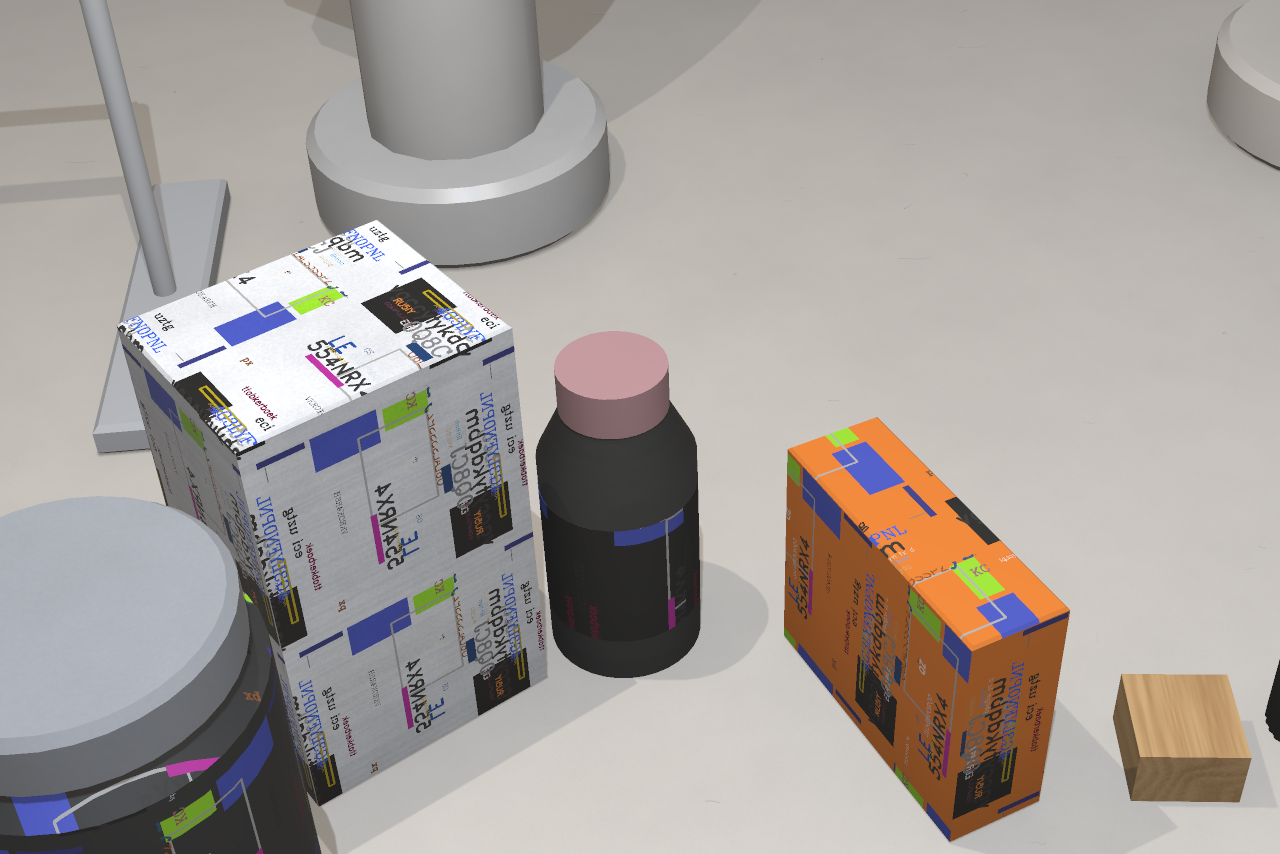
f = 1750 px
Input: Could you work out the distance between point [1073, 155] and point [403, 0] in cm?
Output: It comes to 28.1 cm.
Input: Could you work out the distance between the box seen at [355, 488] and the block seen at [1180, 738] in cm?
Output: It comes to 22.1 cm.
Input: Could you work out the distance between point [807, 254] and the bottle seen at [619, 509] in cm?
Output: It comes to 23.5 cm.
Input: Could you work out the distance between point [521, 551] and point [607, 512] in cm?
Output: It comes to 2.6 cm.
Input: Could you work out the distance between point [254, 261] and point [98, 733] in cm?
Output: It comes to 40.1 cm.
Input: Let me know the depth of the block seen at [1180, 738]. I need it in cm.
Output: About 45.4 cm from the camera.
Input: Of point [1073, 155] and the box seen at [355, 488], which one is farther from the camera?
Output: Point [1073, 155], by depth.
